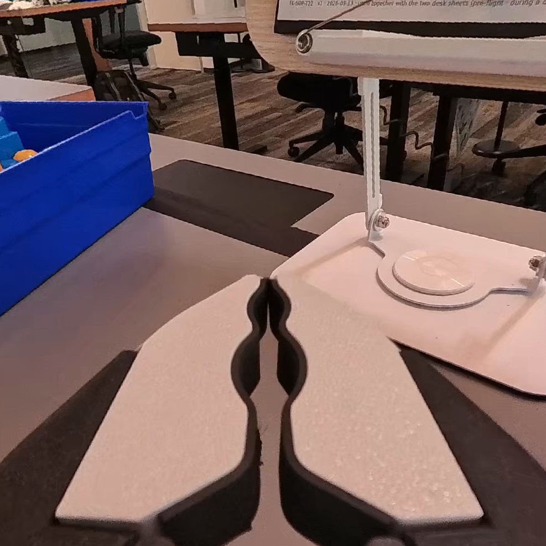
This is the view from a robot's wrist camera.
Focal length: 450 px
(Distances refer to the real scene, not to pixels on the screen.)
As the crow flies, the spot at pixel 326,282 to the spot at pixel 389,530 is 299mm.
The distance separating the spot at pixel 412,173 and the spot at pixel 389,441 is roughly 2451mm.
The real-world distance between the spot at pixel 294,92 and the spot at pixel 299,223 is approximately 2014mm.
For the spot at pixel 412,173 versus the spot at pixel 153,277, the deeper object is the spot at pixel 412,173.
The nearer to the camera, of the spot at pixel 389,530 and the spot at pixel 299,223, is the spot at pixel 389,530.
